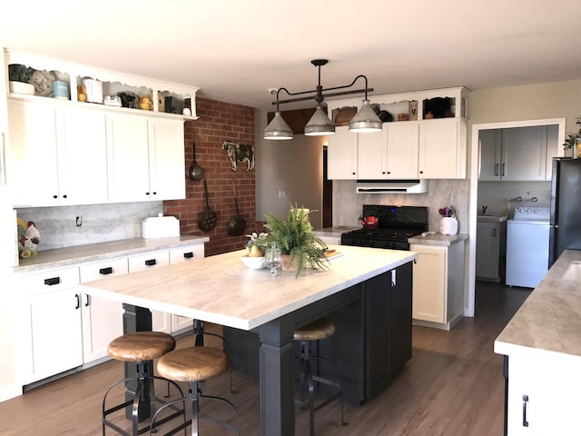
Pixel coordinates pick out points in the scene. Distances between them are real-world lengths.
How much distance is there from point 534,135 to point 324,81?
3.38 m

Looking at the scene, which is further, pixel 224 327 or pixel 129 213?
pixel 129 213

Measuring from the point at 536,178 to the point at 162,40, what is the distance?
5073 millimetres

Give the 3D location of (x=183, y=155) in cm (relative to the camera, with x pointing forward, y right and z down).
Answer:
(465, -105, -62)

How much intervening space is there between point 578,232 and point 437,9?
7.29 feet

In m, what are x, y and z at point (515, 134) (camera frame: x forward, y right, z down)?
(6.19, 2.96, -1.09)

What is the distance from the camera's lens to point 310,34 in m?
2.86

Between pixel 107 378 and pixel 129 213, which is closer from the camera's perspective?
pixel 107 378

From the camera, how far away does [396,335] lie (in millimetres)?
3393

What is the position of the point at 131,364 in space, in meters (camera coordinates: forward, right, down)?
(2.80, -0.95, 0.87)

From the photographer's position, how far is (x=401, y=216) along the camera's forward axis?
17.4 feet

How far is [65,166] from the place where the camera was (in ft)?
12.0

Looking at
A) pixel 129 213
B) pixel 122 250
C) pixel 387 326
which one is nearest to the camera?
pixel 387 326

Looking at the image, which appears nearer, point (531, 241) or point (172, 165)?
point (172, 165)

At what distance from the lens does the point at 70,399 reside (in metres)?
3.18

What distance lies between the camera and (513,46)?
3.17 meters

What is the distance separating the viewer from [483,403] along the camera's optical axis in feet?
10.0

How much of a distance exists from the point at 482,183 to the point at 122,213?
4.98m

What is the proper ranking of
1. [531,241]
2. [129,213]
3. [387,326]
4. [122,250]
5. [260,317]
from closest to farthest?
[260,317], [387,326], [122,250], [129,213], [531,241]

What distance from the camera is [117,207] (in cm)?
443

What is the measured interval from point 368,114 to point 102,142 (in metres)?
2.23

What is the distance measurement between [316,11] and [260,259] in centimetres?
144

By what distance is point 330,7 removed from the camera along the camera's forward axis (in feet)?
7.95
